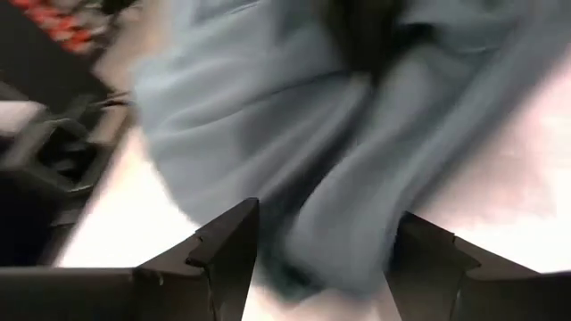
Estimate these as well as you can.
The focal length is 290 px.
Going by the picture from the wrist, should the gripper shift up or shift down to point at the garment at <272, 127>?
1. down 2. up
2.
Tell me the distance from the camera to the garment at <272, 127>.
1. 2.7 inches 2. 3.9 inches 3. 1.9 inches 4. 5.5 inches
4.
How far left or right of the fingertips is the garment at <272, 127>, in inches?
Left 0.7 inches.
